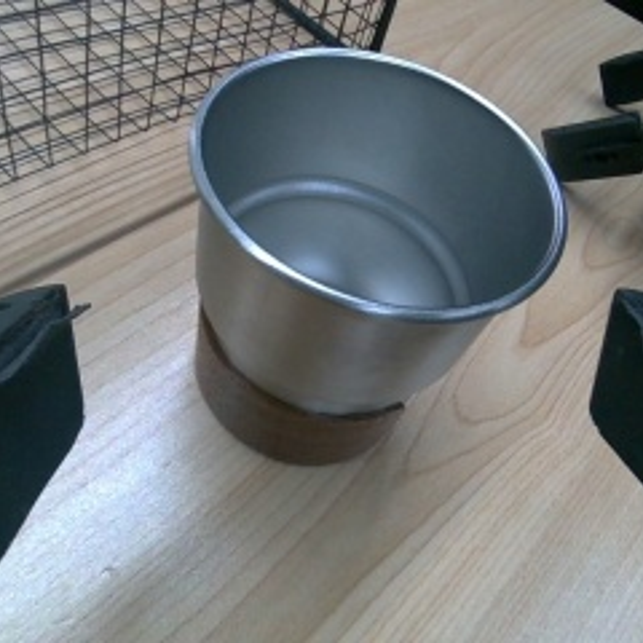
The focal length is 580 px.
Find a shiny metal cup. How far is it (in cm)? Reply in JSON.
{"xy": [381, 229], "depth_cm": 16.9}
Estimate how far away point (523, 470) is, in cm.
18.0
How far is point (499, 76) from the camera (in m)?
0.309
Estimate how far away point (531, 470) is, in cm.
18.0
